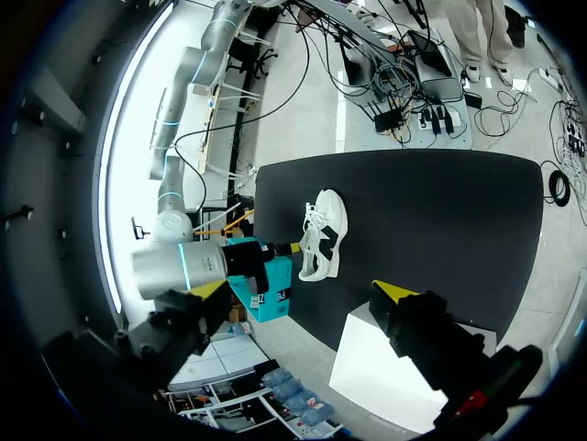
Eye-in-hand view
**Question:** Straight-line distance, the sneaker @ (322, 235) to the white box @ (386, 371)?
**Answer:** 40.8 centimeters

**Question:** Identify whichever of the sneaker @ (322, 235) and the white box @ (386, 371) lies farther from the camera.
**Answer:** the sneaker

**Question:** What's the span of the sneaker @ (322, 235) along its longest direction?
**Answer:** 28.3 centimeters

